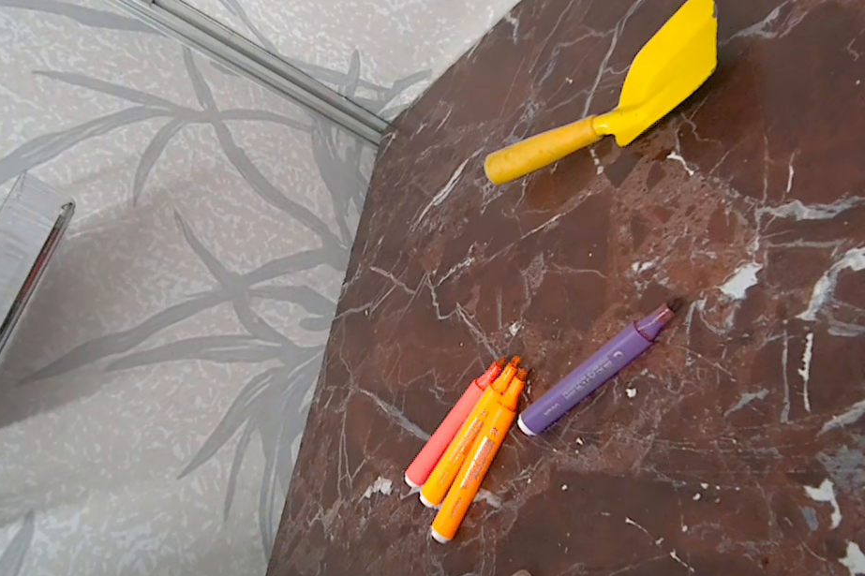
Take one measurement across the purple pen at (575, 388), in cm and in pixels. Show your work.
Real size ≈ 11.4 cm
Edges: (523, 432), (671, 309)
Apparent size = √((671 − 523)² + (432 − 309)²) = 192 px
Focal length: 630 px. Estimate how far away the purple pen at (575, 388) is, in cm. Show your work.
Depth = focal length × real size / apparent size = 630 × 11.4 / 192 = 37.4 cm
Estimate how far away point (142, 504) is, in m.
0.711
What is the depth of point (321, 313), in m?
0.871
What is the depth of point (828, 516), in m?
0.242
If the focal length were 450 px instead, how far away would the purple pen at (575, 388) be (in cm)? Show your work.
Depth = focal length × real size / apparent size = 450 × 11.4 / 192 = 26.7 cm
